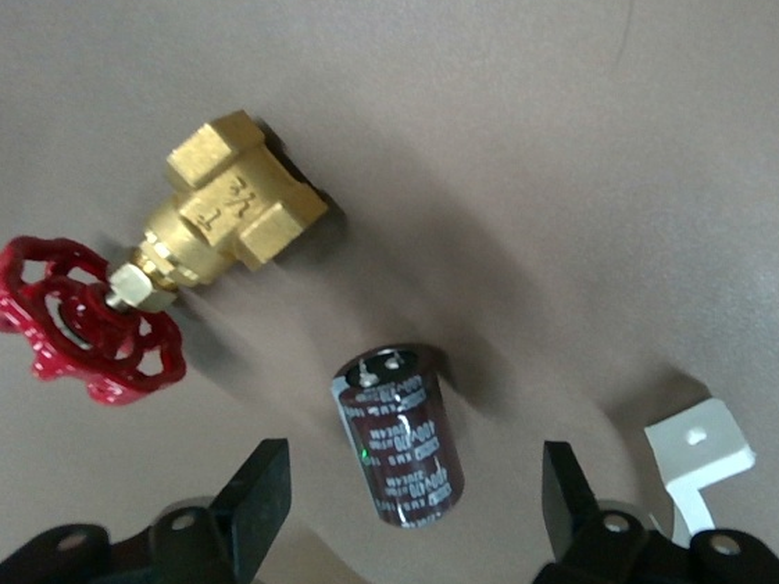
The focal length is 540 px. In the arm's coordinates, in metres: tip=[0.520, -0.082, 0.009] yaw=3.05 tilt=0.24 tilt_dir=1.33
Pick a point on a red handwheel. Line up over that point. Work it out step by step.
Red handwheel: at (84, 333)
Going straight down, the gripper lands at: (415, 479)
Offset right in the image: about -0.078 m
Offset up in the image: about 0.058 m
Image right, in the arm's axes = (cos(yaw), sin(yaw)) = (cos(3.05), sin(3.05)) = (-0.996, 0.091)
Image up, in the arm's axes = (-sin(yaw), cos(yaw)) = (-0.091, -0.996)
Move = offset right * image right + offset up * image up = -0.078 * (-0.996, 0.091) + 0.058 * (-0.091, -0.996) = (0.072, -0.065) m
Goal = tip + move = (0.520, -0.082) + (0.072, -0.065) = (0.592, -0.147) m
Distance to move = sqrt(0.072^2 + (-0.065)^2) = 0.097 m
Lined up before the move (within 0.02 m)? 0.097 >= 0.02, so no
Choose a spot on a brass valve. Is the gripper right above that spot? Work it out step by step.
Brass valve: at (238, 208)
Going straight down, the gripper lands at: (415, 479)
Offset right in the image: about -0.040 m
Offset up in the image: about 0.086 m
Image right, in the arm's axes = (cos(yaw), sin(yaw)) = (cos(3.05), sin(3.05)) = (-0.996, 0.091)
Image up, in the arm's axes = (-sin(yaw), cos(yaw)) = (-0.091, -0.996)
Move = offset right * image right + offset up * image up = -0.040 * (-0.996, 0.091) + 0.086 * (-0.091, -0.996) = (0.032, -0.089) m
Goal = tip + move = (0.520, -0.082) + (0.032, -0.089) = (0.552, -0.171) m
Distance to move = sqrt(0.032^2 + (-0.089)^2) = 0.095 m
Lined up (within 0.02 m)? 0.095 >= 0.02, so no
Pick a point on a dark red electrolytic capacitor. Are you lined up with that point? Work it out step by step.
Dark red electrolytic capacitor: at (400, 439)
Going straight down, the gripper lands at: (415, 479)
Offset right in the image: about -0.002 m
Offset up in the image: about 0.023 m
Image right, in the arm's axes = (cos(yaw), sin(yaw)) = (cos(3.05), sin(3.05)) = (-0.996, 0.091)
Image up, in the arm's axes = (-sin(yaw), cos(yaw)) = (-0.091, -0.996)
Move = offset right * image right + offset up * image up = -0.002 * (-0.996, 0.091) + 0.023 * (-0.091, -0.996) = (0.000, -0.023) m
Goal = tip + move = (0.520, -0.082) + (0.000, -0.023) = (0.520, -0.105) m
Distance to move = sqrt(0.000^2 + (-0.023)^2) = 0.023 m
Lined up (within 0.02 m)? 0.023 >= 0.02, so no
